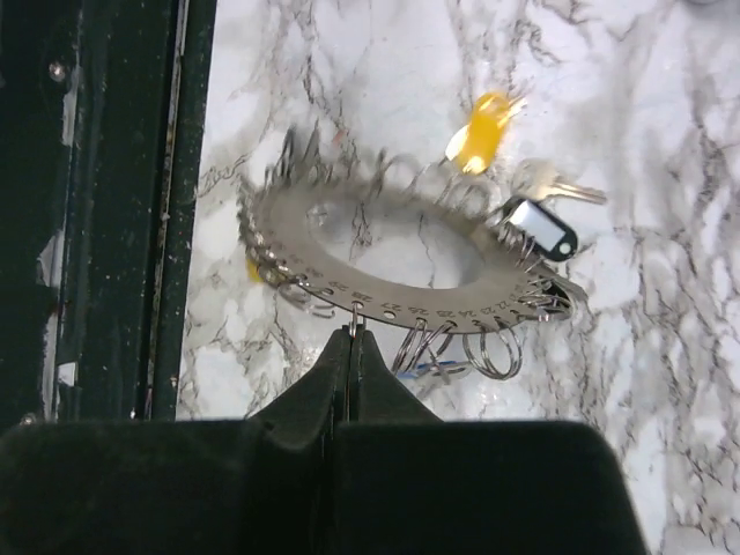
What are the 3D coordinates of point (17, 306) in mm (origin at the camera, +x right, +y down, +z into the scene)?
(-245, 19, 309)

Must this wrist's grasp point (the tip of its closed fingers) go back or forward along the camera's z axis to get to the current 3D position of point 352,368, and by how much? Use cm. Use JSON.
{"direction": "back", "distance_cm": 3.9}

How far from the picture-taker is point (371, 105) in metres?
0.278

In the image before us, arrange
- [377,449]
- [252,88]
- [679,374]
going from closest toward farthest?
[377,449] < [679,374] < [252,88]

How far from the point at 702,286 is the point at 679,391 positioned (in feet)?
0.199

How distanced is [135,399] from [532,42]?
13.28 inches

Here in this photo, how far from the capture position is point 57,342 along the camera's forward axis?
30.6cm

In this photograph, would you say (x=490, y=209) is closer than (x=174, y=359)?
Yes

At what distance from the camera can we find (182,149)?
298mm

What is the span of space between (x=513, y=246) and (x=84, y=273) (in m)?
0.279

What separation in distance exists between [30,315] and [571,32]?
15.39 inches

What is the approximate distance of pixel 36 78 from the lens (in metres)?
0.307

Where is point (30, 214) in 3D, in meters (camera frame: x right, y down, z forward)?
(-0.235, -0.045, 0.308)

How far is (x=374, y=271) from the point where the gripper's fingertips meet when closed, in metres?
0.132

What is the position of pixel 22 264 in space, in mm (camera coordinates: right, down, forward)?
(-241, -11, 309)

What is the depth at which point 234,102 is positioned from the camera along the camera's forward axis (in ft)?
0.952

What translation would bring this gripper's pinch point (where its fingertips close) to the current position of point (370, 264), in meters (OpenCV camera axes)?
(0.005, -0.029, 0.129)

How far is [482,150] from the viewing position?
0.879ft

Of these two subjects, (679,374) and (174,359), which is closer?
(679,374)

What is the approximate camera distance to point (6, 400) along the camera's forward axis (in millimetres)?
310

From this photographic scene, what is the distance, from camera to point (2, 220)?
1.020 feet

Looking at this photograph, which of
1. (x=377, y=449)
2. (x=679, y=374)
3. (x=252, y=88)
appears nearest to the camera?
(x=377, y=449)

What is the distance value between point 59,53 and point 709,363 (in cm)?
45.2

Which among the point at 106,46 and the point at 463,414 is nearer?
the point at 463,414

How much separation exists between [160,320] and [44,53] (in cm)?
19.9

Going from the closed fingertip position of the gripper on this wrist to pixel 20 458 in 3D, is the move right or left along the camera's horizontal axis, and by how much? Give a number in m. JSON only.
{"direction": "left", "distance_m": 0.020}

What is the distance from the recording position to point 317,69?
282 mm
